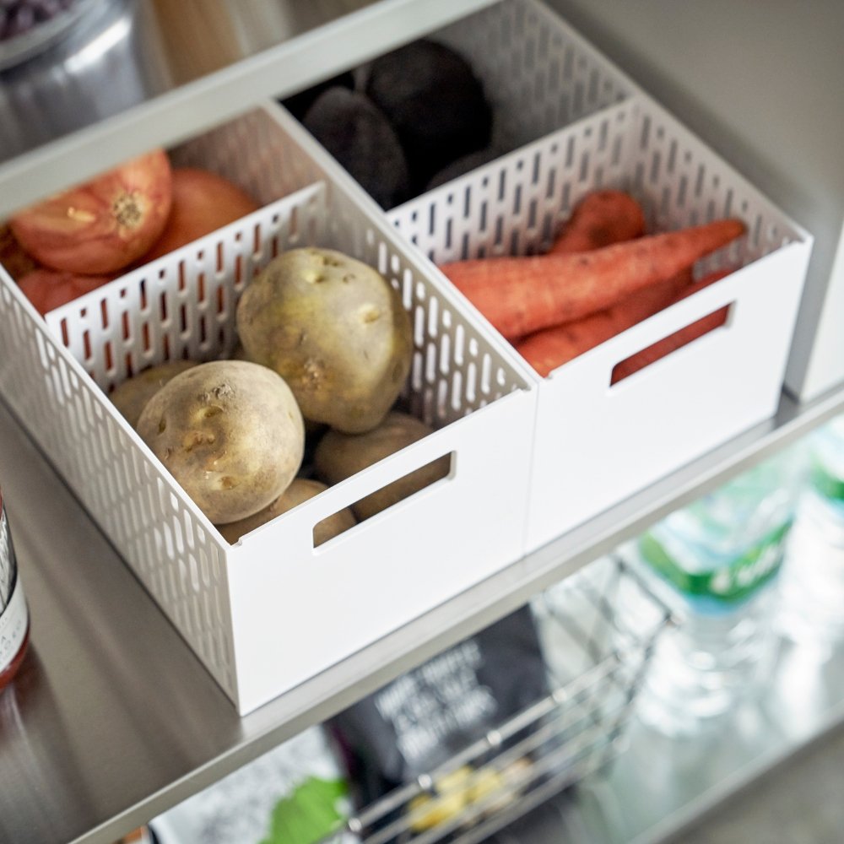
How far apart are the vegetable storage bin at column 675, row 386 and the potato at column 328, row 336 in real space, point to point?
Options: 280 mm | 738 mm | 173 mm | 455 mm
173 mm

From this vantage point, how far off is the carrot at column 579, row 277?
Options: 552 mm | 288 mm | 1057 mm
1057 mm

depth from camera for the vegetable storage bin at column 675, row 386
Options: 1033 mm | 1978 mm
1033 mm

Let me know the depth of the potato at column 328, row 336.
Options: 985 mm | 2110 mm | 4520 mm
985 mm

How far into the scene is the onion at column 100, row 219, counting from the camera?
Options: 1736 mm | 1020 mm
1020 mm

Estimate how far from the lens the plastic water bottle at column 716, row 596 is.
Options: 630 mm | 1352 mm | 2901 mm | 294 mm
1352 mm

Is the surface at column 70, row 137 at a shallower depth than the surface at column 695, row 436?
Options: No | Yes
Yes

